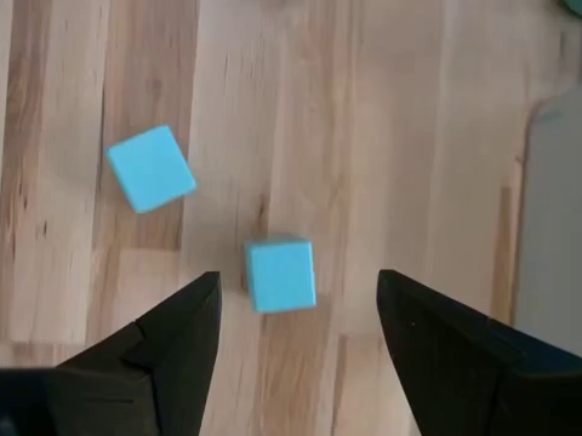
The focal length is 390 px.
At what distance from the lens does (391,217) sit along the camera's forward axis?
8.72 inches

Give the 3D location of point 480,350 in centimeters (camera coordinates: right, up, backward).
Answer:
(3.0, -2.1, -6.4)

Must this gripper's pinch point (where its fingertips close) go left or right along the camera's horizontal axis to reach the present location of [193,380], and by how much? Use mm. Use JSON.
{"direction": "left", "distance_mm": 24}

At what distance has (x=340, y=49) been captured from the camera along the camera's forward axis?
0.694 feet

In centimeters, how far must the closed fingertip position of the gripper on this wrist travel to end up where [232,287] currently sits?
10.2

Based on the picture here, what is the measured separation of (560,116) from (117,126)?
0.23 metres

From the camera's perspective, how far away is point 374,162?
0.22 metres

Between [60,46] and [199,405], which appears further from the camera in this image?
[60,46]

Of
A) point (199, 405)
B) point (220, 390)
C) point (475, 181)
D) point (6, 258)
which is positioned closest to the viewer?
point (199, 405)

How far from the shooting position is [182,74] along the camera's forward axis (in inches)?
7.67

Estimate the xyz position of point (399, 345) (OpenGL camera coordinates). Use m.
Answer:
(0.025, -0.030, -0.092)

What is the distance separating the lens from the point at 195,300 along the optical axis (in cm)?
8.4

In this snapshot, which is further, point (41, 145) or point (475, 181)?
point (475, 181)

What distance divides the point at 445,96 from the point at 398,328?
0.573ft

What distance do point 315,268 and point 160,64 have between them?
13.2cm

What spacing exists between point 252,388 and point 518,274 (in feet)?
0.56

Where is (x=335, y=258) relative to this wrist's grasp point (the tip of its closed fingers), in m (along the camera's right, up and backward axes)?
(0.020, -0.003, -0.106)

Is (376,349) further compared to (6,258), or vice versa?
(376,349)

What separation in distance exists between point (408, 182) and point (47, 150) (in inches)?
7.39

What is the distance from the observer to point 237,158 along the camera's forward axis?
0.20 meters

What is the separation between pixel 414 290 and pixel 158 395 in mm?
60

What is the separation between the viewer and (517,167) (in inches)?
9.37

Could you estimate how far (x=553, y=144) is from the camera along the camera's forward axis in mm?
218

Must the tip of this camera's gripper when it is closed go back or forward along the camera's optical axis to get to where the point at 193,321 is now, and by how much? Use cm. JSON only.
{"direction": "back", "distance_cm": 3.3}

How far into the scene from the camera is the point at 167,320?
0.242ft

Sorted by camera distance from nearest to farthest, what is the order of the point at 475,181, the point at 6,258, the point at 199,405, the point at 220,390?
the point at 199,405, the point at 6,258, the point at 220,390, the point at 475,181

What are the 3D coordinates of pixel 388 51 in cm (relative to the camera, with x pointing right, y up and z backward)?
(5.3, 9.1, -21.8)
